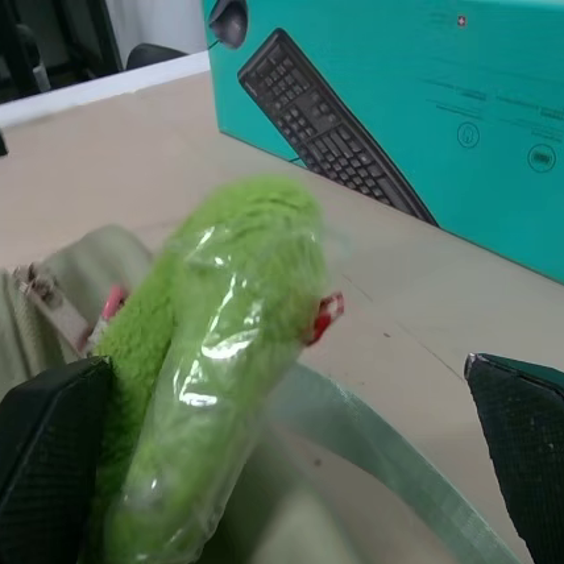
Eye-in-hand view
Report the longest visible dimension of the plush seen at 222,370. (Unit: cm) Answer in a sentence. Based on the photo, the length of the plush seen at 222,370 is estimated at 7.2 cm.
